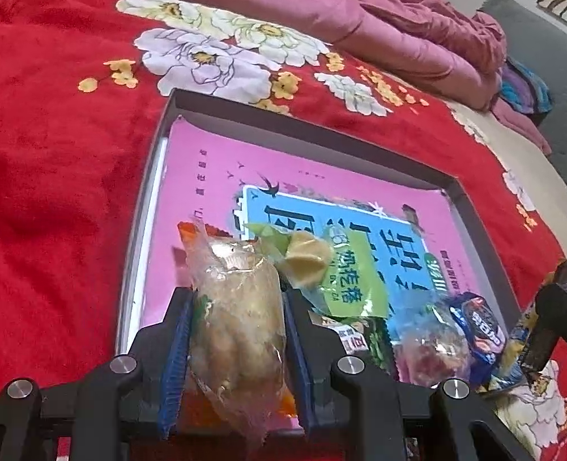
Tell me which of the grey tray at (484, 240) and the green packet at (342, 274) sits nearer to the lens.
green packet

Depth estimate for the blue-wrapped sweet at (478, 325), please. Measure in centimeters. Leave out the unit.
22.5

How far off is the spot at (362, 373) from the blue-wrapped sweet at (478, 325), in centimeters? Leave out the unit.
19.7

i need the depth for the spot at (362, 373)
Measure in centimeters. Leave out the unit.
7.8

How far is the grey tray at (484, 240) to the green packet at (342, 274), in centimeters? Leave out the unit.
19.0

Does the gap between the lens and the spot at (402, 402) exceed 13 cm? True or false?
false

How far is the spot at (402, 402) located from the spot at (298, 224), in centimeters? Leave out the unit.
17.8

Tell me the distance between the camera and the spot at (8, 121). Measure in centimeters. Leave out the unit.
17.5

